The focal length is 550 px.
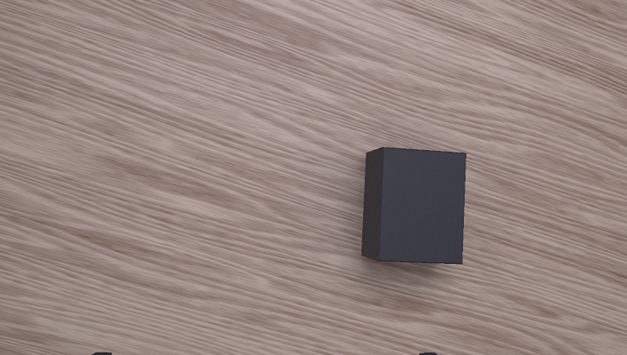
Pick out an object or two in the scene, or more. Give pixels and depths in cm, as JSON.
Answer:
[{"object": "box", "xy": [414, 206], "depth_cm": 29.5}]

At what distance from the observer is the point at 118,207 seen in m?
0.304

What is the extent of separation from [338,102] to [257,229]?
3.52 inches

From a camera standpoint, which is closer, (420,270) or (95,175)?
(95,175)

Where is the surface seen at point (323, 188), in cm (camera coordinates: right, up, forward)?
(0.6, -0.6, 32.4)

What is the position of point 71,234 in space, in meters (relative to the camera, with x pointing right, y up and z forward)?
(-0.133, -0.031, 0.300)

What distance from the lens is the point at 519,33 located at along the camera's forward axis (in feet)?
1.147

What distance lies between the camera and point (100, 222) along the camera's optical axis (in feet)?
0.992

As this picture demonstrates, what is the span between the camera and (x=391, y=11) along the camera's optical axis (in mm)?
336

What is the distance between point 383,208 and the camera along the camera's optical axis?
29.2cm

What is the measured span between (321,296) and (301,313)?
0.015 meters

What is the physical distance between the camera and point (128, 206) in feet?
1.001

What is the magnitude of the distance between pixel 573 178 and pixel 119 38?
29.2 centimetres

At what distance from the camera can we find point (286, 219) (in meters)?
0.319

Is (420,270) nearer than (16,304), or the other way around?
(16,304)

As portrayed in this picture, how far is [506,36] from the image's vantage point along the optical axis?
13.70 inches

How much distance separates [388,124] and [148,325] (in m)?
0.181
